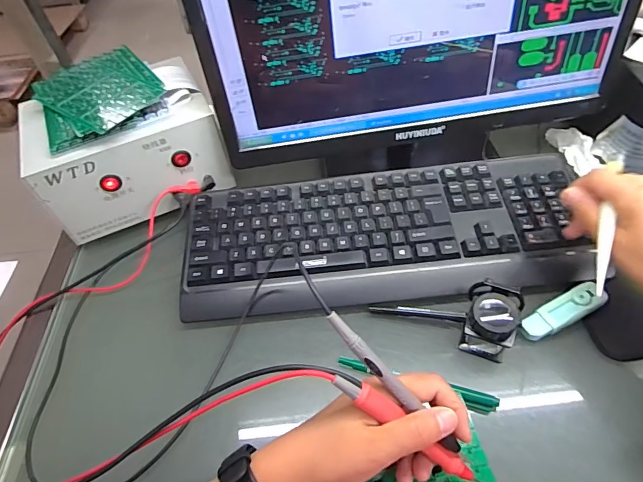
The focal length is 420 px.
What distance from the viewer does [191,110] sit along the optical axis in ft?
1.548

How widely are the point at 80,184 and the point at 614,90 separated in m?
0.594

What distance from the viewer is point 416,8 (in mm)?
400

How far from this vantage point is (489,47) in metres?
0.430

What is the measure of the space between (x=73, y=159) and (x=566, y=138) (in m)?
0.580

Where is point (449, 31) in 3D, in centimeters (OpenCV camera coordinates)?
(12.7, -20.7, 41.7)

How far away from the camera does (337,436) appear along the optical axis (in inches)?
10.57

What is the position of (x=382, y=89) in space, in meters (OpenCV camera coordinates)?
(0.101, -0.254, 0.707)

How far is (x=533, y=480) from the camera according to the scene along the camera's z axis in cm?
32.9

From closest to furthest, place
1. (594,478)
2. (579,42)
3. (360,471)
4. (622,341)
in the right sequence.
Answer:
(360,471), (594,478), (622,341), (579,42)

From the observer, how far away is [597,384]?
1.201ft

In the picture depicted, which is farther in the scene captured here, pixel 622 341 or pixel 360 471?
pixel 622 341

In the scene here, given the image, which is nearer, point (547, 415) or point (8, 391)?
point (547, 415)

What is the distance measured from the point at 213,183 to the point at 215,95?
11.0 centimetres

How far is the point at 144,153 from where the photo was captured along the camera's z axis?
0.460 m

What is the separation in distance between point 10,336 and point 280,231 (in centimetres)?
30.8

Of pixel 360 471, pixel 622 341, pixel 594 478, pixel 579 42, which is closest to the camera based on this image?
pixel 360 471

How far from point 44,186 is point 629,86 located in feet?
2.066

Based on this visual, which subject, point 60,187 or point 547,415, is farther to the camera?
point 60,187

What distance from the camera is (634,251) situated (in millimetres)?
323

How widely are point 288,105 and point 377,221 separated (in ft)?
1.348

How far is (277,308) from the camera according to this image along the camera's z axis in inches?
16.78

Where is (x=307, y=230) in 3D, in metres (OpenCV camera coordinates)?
(-0.015, -0.011, 0.456)
